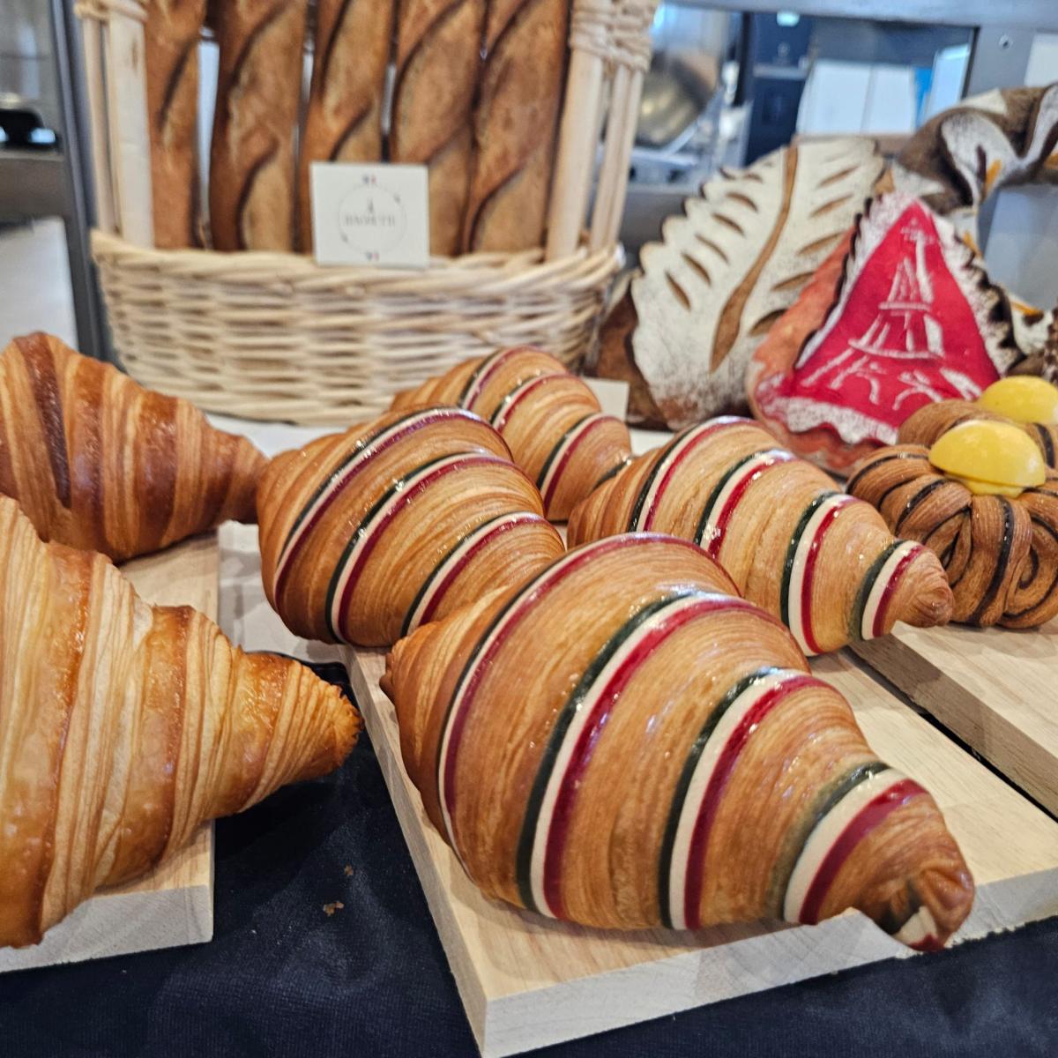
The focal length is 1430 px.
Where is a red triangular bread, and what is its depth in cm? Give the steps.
Location: (879, 337)
Edges: (778, 435), (968, 249)
Span in pixels = √((968 - 778)² + (435 - 249)²) = 266 px
Physical span ≈ 16.1 cm
Depth = focal length · physical span / span in pixels = 1430 · 16.1 / 266 = 86.6 cm
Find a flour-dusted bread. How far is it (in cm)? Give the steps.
Location: (736, 271)
Edges: (647, 387), (855, 137)
Span in pixels = √((855 - 647)² + (387 - 137)²) = 325 px
Physical span ≈ 21.1 cm
Depth = focal length · physical span / span in pixels = 1430 · 21.1 / 325 = 92.8 cm
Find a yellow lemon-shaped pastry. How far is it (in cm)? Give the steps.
Location: (989, 457)
Edges: (933, 445), (1046, 470)
Span in pixels = √((1046 - 933)² + (470 - 445)²) = 116 px
Physical span ≈ 5.5 cm
Depth = focal length · physical span / span in pixels = 1430 · 5.5 / 116 = 67.8 cm
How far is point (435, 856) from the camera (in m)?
0.573
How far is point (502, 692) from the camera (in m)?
0.537
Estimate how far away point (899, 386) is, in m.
0.857
